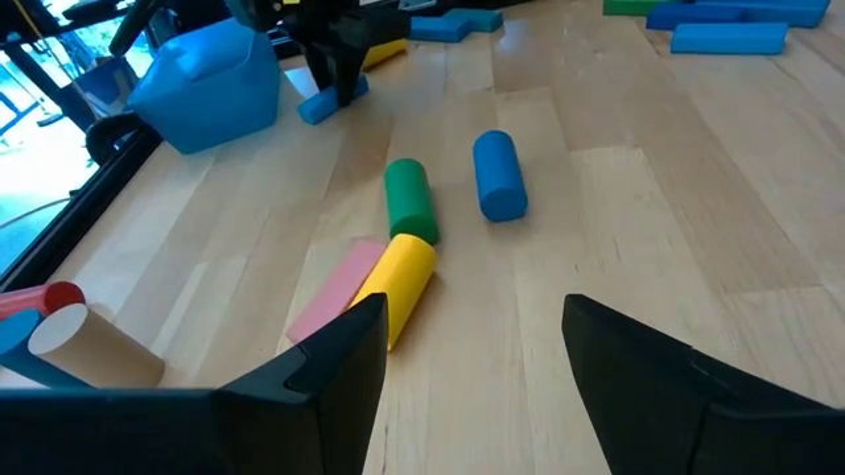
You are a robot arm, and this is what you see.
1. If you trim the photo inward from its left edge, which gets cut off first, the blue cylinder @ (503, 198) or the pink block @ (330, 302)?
The pink block
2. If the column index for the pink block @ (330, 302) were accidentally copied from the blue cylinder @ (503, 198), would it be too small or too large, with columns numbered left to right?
Too large
